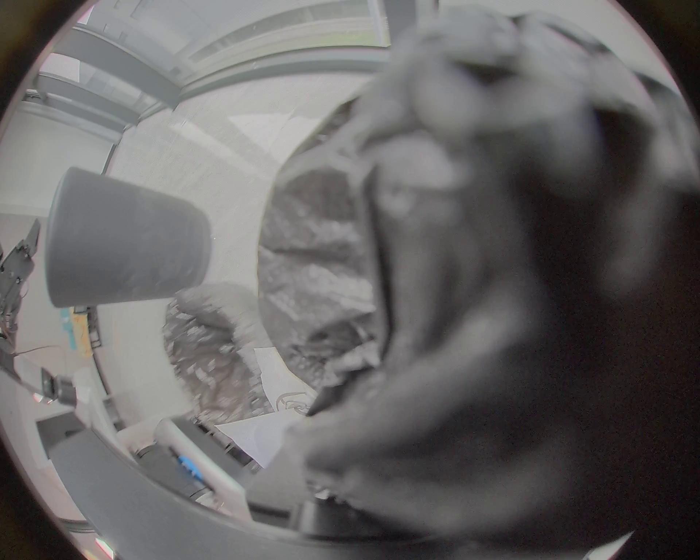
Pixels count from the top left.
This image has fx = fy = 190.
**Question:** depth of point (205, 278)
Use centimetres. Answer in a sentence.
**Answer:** Relative to the camera, point (205, 278) sits at a depth of 42.1 centimetres.

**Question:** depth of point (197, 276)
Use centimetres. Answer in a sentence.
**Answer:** Relative to the camera, point (197, 276) sits at a depth of 40.1 centimetres.

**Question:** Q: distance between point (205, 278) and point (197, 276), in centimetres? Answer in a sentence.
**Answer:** The distance separating point (205, 278) and point (197, 276) is roughly 2.3 centimetres.

